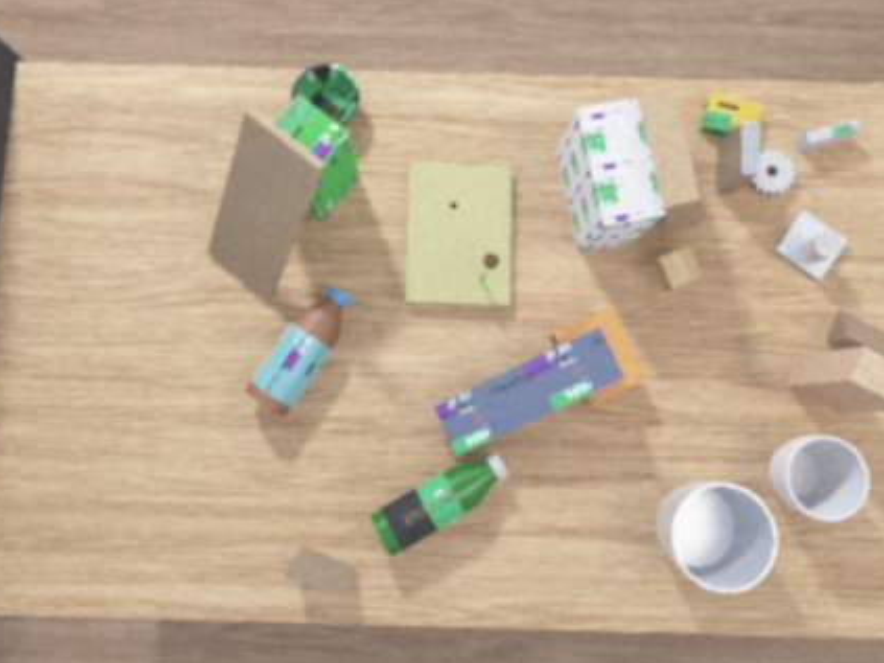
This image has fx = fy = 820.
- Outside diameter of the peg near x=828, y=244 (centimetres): 3
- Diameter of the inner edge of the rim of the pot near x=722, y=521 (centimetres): 11
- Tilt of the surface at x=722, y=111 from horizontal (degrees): 0
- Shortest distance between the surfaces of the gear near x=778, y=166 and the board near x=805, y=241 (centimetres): 3
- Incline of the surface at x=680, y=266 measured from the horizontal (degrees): 0
